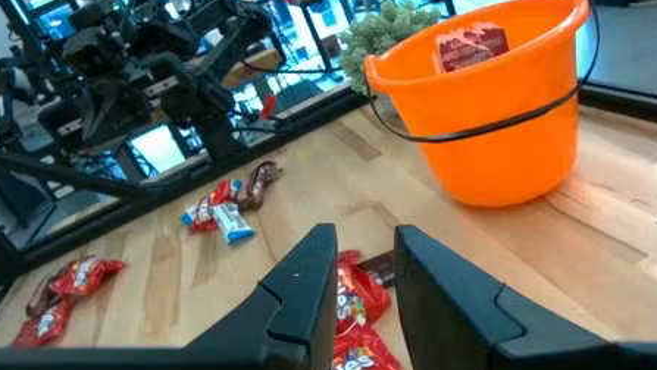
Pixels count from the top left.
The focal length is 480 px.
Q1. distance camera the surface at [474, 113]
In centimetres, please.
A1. 32.3 cm

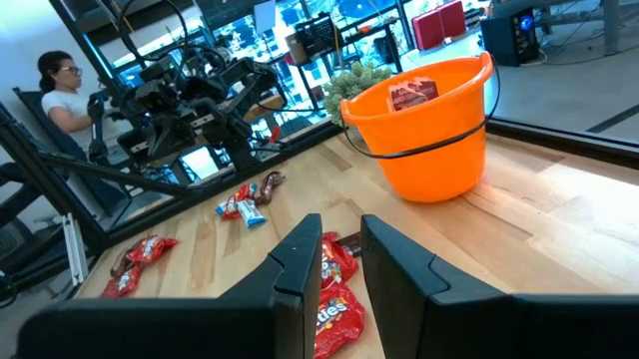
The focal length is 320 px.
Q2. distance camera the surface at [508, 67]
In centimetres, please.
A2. 342.8 cm

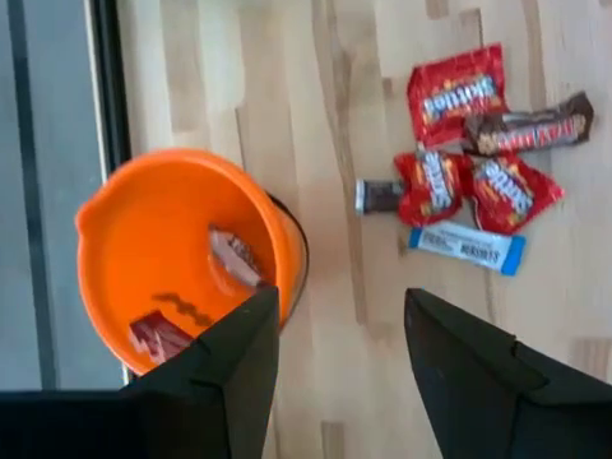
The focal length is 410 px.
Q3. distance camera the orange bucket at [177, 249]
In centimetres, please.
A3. 38.4 cm

